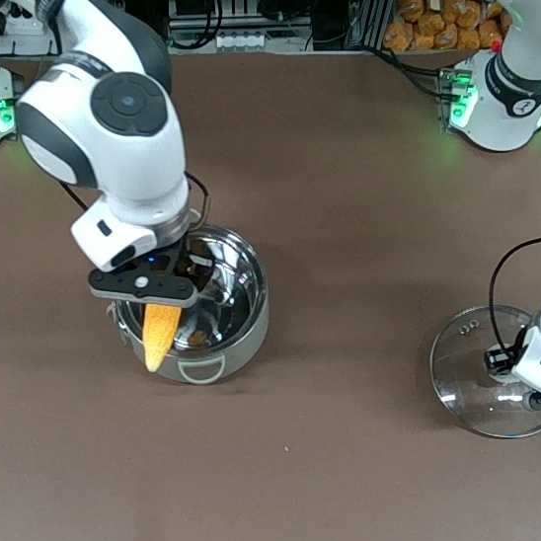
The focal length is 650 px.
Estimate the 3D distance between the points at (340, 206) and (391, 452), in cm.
47.0
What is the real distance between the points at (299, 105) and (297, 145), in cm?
9.1
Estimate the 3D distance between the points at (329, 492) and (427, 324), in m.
0.35
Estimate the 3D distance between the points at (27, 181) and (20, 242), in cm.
13.4
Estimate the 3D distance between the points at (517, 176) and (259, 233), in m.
0.50
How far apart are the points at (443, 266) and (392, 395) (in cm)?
26.7
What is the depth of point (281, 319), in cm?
114.6
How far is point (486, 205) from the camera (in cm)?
121.3
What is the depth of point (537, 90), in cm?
112.3
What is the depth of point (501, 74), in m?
1.13
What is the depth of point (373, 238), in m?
1.19
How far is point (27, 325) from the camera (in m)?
1.15
